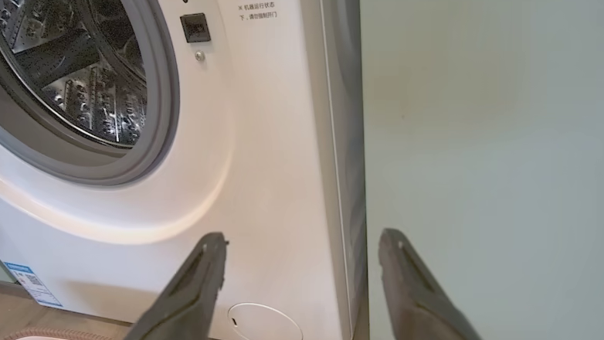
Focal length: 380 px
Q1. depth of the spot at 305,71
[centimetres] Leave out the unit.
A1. 29.8

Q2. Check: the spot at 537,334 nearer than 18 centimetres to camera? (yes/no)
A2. no

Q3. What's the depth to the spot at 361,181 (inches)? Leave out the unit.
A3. 14.6

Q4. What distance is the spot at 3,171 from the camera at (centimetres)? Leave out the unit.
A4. 50.5

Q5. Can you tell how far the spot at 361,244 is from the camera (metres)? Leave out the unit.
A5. 0.427

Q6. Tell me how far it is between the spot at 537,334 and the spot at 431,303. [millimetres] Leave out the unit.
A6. 421

